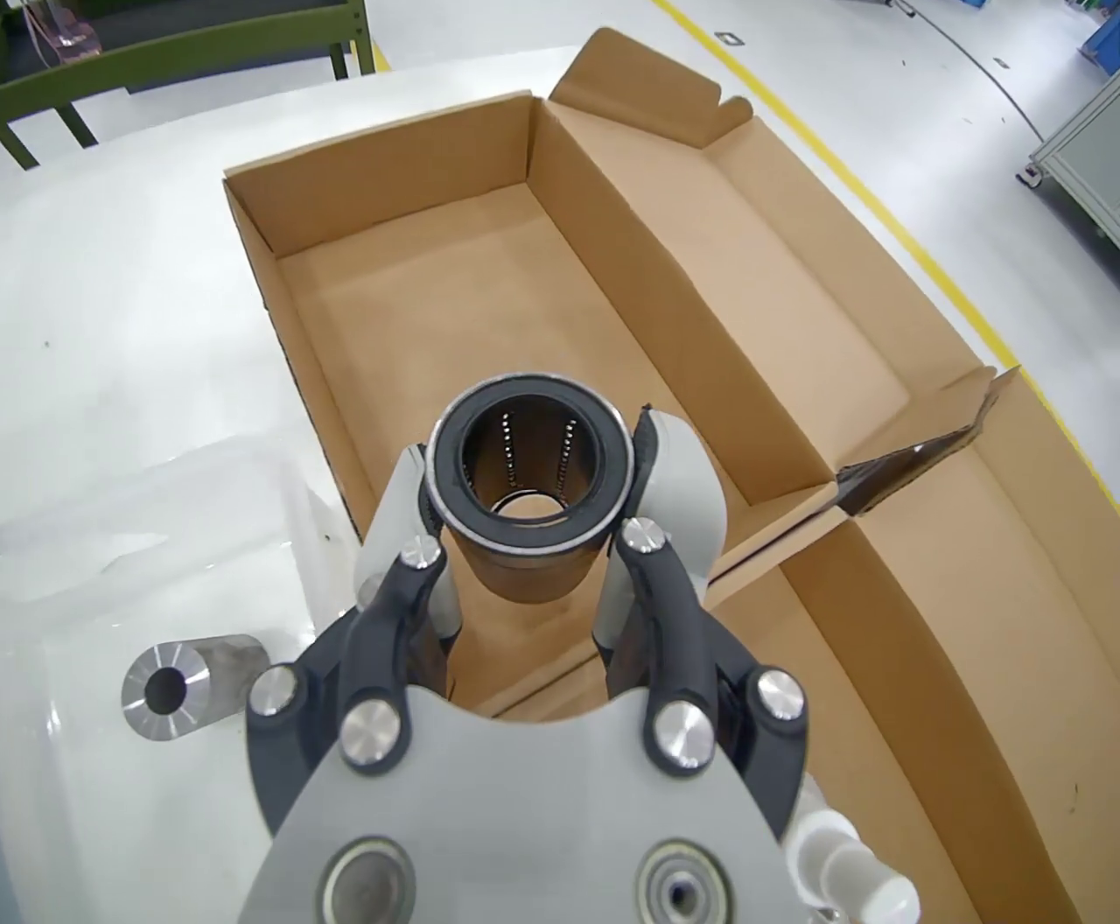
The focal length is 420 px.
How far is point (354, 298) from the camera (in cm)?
28.3
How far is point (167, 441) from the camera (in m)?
0.24
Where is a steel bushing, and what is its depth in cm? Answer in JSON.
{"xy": [173, 686], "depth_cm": 16.3}
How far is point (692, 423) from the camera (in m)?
0.27
